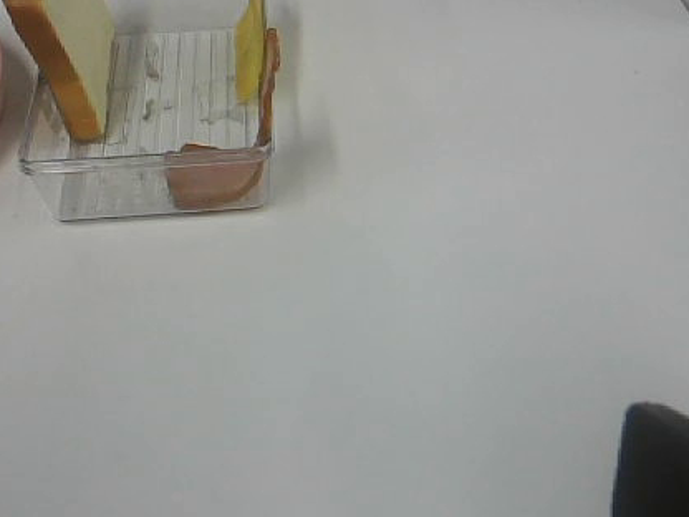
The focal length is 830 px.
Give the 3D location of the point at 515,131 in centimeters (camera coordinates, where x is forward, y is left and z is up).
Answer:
(49.5, -9.9, 7.4)

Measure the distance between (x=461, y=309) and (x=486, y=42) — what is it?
0.218 m

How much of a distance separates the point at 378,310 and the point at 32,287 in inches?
7.03

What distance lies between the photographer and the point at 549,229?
1.462 feet

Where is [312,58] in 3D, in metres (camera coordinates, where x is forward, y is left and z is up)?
(0.541, 0.021, 0.130)

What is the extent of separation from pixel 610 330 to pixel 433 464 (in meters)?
0.113

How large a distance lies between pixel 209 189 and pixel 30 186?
113 millimetres

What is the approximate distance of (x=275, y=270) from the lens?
42.6cm

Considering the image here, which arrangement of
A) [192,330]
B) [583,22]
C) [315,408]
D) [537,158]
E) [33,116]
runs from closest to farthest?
[315,408], [192,330], [33,116], [537,158], [583,22]

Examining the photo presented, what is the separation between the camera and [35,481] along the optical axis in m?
0.350

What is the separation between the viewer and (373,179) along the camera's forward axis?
470mm

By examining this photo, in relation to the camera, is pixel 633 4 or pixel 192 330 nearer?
pixel 192 330

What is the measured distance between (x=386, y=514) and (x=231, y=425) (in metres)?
0.079

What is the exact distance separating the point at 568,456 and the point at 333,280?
0.138 meters

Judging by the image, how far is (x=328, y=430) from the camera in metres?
0.368

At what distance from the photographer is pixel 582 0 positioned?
1.898 feet

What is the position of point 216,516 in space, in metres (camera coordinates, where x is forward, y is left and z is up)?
(0.342, 0.053, -0.107)

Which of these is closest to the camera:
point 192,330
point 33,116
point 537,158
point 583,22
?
point 192,330

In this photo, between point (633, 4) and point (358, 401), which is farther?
point (633, 4)

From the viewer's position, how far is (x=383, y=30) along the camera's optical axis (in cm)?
55.8

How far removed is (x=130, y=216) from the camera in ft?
1.468

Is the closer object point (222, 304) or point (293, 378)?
point (293, 378)

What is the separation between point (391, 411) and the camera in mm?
374
